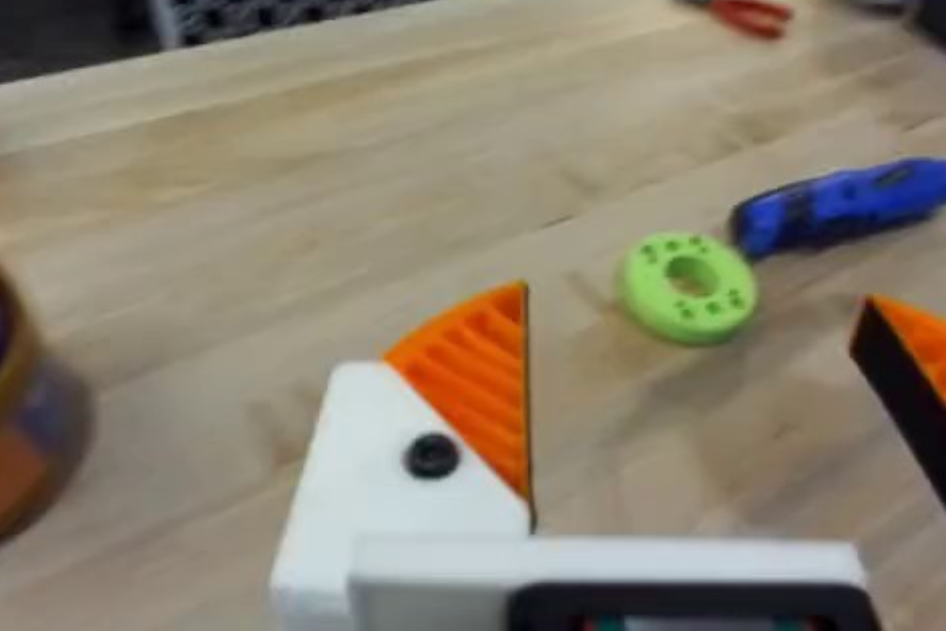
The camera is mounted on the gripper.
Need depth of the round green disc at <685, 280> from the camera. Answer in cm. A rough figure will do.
~51 cm.

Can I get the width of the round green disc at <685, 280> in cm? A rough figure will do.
~9 cm.

